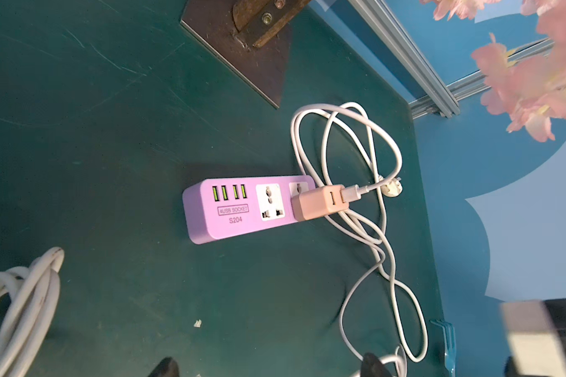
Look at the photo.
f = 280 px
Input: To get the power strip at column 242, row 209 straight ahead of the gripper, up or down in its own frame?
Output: It's down in the gripper's frame.
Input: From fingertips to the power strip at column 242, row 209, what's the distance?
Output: 16.3 centimetres away.
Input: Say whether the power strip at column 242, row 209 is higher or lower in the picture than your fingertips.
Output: The power strip at column 242, row 209 is higher in the picture.
